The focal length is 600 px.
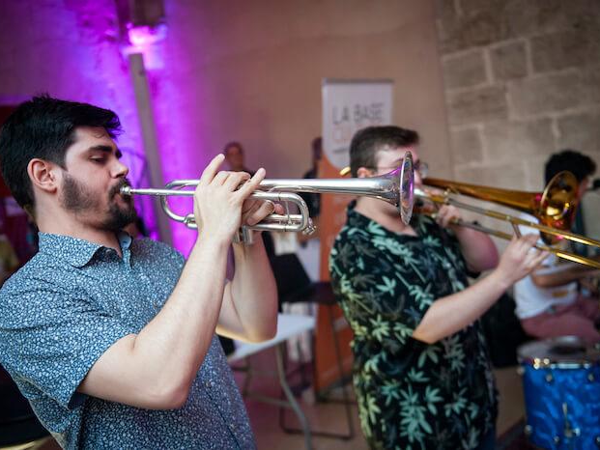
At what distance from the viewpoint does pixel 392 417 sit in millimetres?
2093

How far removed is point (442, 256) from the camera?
2235mm

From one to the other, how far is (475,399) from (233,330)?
0.94 metres

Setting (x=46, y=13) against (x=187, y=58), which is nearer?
(x=46, y=13)

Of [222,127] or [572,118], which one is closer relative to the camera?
[572,118]

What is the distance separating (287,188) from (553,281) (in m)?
2.52

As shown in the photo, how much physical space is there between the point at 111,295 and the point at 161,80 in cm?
485

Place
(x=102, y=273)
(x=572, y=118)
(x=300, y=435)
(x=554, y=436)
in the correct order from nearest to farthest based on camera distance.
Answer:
1. (x=102, y=273)
2. (x=554, y=436)
3. (x=300, y=435)
4. (x=572, y=118)

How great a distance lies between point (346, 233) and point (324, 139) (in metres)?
2.05

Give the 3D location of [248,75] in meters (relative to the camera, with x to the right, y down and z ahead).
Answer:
(-0.51, -1.49, 5.98)

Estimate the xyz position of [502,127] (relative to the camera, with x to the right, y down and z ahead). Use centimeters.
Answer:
(167, -80, 501)

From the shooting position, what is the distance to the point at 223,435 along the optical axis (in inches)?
58.8

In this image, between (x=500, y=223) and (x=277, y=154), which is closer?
(x=500, y=223)

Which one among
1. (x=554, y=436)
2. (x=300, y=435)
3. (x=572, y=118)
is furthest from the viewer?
(x=572, y=118)

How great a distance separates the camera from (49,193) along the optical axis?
145cm

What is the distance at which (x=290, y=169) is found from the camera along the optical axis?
5.93 meters

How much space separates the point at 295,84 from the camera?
5848mm

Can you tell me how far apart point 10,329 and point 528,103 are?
4487 millimetres

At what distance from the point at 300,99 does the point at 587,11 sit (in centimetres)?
255

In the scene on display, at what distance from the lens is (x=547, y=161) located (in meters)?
4.57

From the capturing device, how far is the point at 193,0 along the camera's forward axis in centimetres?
592

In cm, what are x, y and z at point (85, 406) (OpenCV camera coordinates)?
(-49, 41, 136)

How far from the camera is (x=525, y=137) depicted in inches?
193
